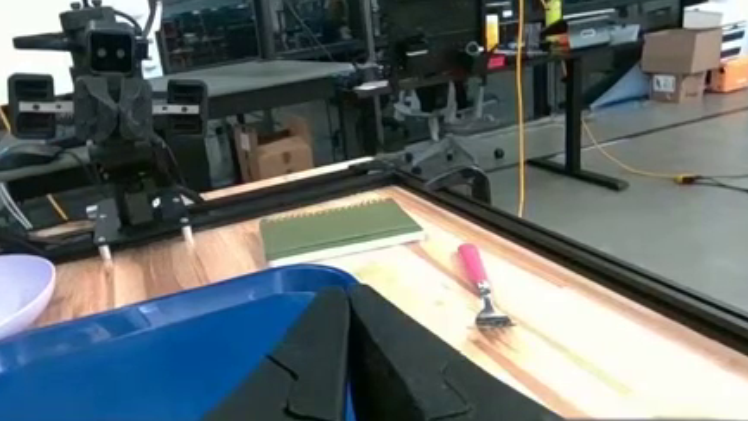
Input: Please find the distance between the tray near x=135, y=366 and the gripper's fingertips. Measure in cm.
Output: 39.0 centimetres
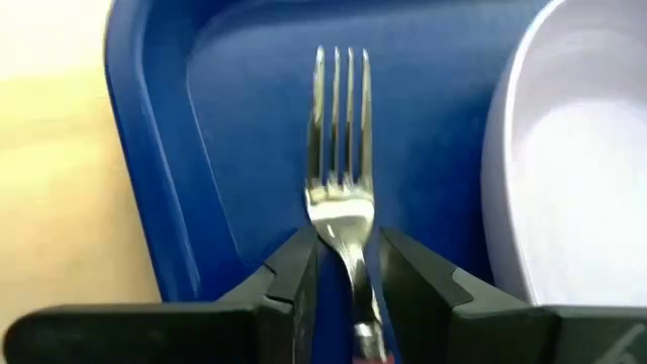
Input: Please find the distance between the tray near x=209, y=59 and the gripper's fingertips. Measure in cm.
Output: 8.4 centimetres
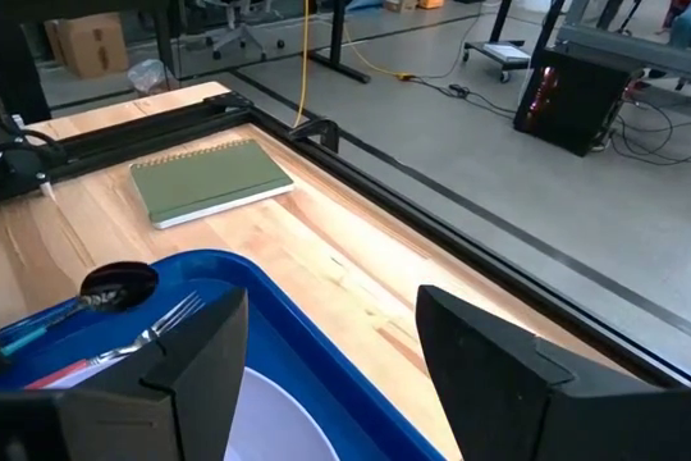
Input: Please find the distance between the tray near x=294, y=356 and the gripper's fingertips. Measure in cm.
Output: 25.4 centimetres
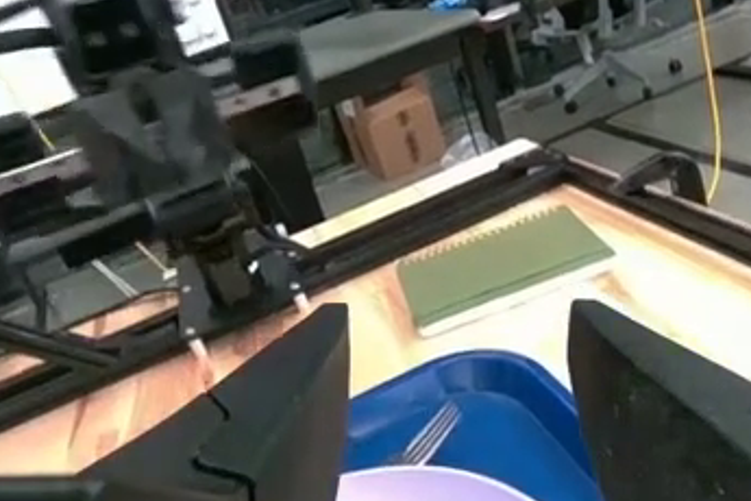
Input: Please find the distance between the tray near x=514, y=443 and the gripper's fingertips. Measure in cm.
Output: 35.8 centimetres
